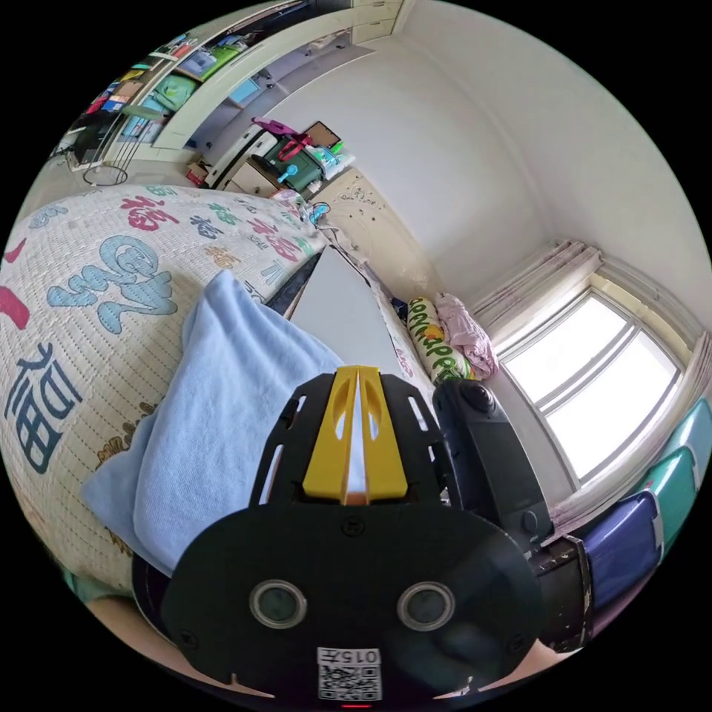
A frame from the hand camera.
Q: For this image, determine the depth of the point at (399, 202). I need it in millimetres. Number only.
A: 2881
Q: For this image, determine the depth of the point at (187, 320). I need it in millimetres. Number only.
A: 319
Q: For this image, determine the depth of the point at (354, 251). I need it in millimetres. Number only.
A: 2862
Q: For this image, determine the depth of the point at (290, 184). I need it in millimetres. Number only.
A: 2258
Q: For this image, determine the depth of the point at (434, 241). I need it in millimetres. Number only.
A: 3249
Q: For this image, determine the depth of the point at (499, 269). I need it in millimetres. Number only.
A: 3407
